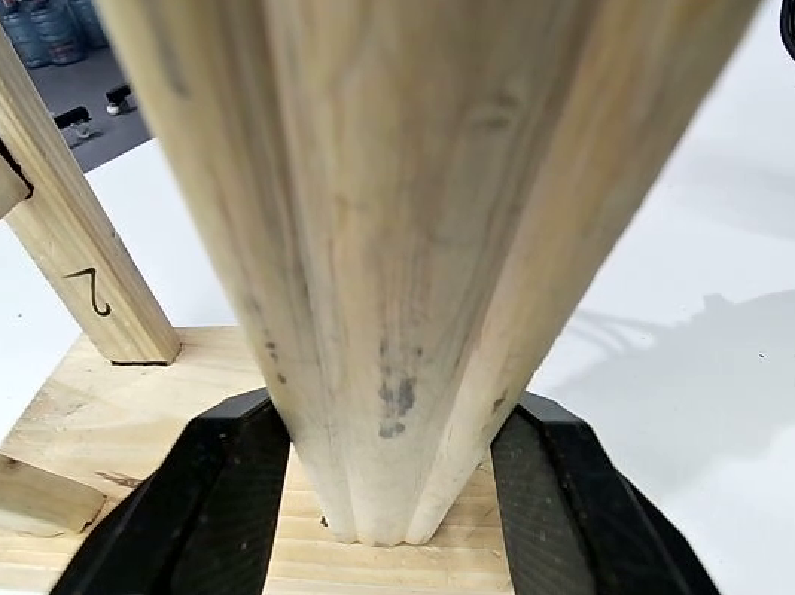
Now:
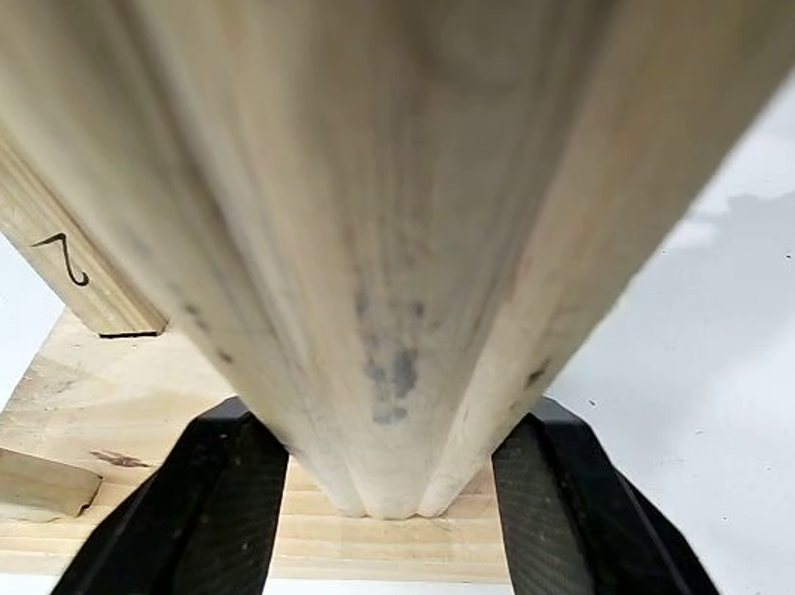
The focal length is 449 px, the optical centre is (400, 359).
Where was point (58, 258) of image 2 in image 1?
[85, 289]
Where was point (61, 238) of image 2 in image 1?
[91, 272]
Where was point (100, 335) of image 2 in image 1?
[112, 362]
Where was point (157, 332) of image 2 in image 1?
[167, 362]
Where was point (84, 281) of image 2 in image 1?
[106, 312]
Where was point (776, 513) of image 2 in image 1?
out of view
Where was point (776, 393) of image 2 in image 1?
[740, 488]
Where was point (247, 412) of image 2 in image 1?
on the gripper
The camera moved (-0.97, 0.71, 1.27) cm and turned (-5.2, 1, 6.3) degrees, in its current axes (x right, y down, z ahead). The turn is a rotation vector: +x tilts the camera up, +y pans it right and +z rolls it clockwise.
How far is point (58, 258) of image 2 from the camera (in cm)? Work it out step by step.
Match in image 1: (85, 289)
Lens distortion: small
Without the rotation = (85, 289) rotated by (5.2, -1, -6.3) degrees = (60, 282)
Disparity in y = 282 − 258 = 24 px
Pixels from centre = 282 − 359 = -77 px
Depth = (focal length × move down − pixels from centre × move ahead) / disparity = (449 × 0.71 − (-77) × 1.27) / 24 = (318.79 − (-97.79)) / 24 = 416.58 / 24 = 17.4 cm
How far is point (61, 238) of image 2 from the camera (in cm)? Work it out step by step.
Match in image 1: (91, 272)
Lens distortion: small
Without the rotation = (91, 272) rotated by (5.2, -1, -6.3) degrees = (63, 264)
Disparity in y = 264 − 238 = 26 px
Pixels from centre = 264 − 359 = -95 px
Depth = (focal length × move down − pixels from centre × move ahead) / disparity = (449 × 0.71 − (-95) × 1.27) / 26 = (318.79 − (-120.65)) / 26 = 439.44 / 26 = 16.9 cm
